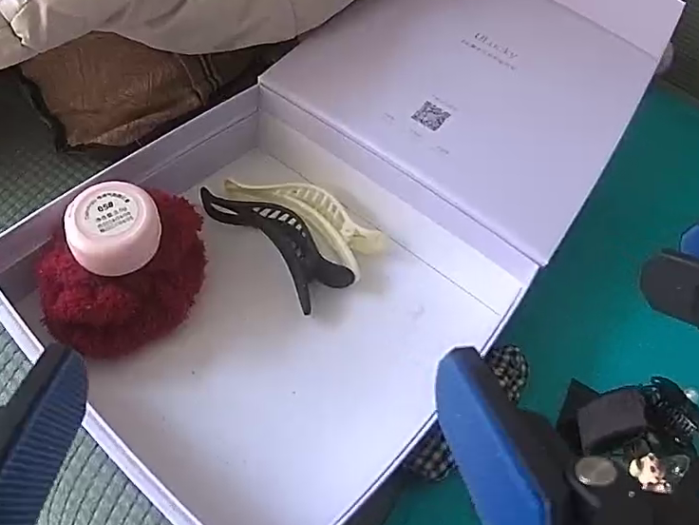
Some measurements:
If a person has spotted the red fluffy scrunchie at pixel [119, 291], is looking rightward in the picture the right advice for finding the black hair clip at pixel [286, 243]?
yes
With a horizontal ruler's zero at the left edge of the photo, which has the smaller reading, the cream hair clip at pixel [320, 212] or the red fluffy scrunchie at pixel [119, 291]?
the red fluffy scrunchie
